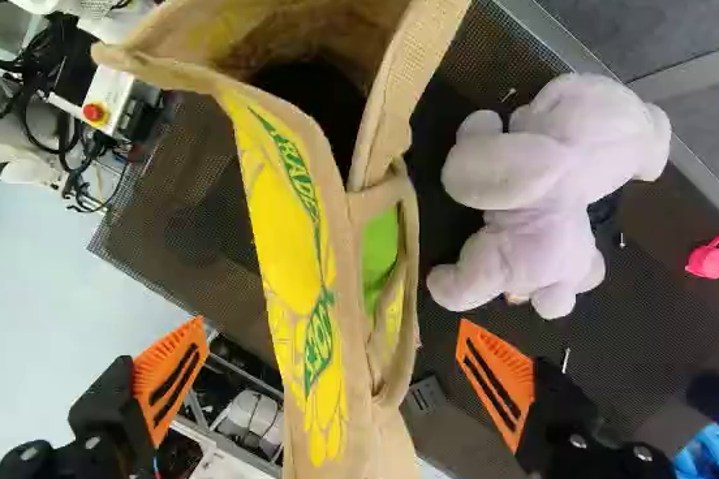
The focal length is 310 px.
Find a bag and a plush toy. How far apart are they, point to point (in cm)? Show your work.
Bag: pixel (377, 4), depth ≈ 25.2 cm
Plush toy: pixel (588, 137), depth ≈ 27.1 cm
Offset across the image ≈ 21.3 cm
Depth offset = 27.1 - 25.2 = 1.9 cm
Straight-line distance = √(offset across the image² + depth offset²) = √(21.3² + 1.9²) = 21.4 cm
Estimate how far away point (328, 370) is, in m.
0.288
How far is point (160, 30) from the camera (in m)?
0.144
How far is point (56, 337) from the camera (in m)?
1.199
